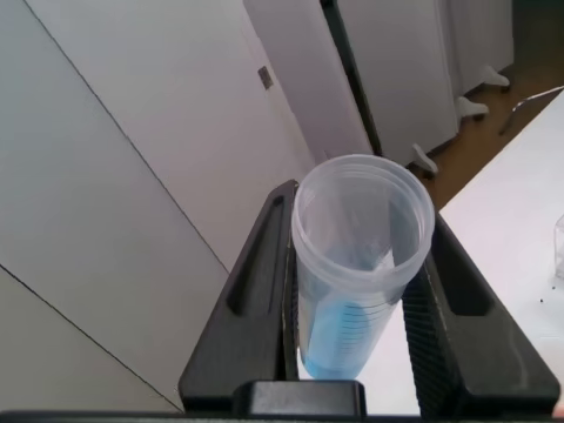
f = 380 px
Give me the range from the camera to the spot at pixel (142, 213). Report lengths in cm.

approx. 105.0 cm

How long would a straight line from the spot at pixel (47, 350) to the spot at pixel (80, 35) be? Report lengths in cm.

approx. 76.8 cm

distance camera the spot at pixel (548, 20)
Report lengths in cm.

approx. 231.5 cm

Under 50 cm from the camera, the spot at pixel (559, 368)? Write 1 for yes and 0 for no.

1

